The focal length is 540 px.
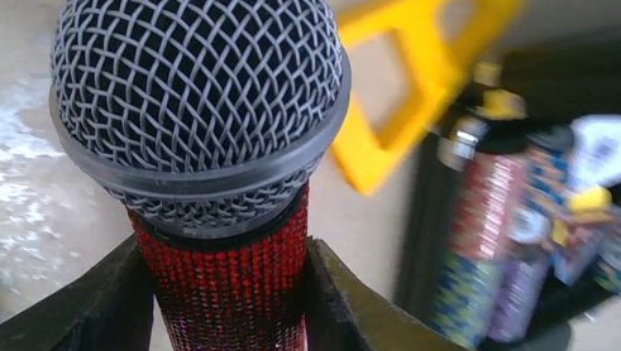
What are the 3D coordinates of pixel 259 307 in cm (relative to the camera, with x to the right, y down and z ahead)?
(-1.1, 2.8, 11.8)

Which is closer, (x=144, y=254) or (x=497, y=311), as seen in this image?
(x=144, y=254)

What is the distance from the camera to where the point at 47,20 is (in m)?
0.18

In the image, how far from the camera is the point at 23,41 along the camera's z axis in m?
0.17

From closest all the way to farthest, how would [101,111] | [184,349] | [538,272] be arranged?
1. [101,111]
2. [184,349]
3. [538,272]

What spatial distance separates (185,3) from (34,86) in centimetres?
14.0

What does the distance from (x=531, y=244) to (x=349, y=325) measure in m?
0.30

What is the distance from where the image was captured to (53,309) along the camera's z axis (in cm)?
8.8

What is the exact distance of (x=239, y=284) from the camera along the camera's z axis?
109mm

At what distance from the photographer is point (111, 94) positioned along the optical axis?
73mm

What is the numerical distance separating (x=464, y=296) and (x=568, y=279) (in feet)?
0.51

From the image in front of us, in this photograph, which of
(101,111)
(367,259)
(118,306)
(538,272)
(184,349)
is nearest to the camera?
(101,111)

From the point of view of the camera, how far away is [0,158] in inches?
7.47

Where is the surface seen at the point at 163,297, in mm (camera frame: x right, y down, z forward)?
(-33, 27, 120)

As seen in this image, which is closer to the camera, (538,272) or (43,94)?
(43,94)

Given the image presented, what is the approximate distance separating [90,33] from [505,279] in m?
0.33

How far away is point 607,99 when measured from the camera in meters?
0.21

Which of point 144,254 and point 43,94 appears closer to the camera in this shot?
point 144,254

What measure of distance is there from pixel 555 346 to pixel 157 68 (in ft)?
1.76

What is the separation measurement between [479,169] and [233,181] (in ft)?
0.77

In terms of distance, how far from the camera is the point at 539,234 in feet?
1.15

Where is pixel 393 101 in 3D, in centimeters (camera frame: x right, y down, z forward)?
(4.2, -3.8, 28.1)

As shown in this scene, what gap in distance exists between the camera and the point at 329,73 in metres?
0.08
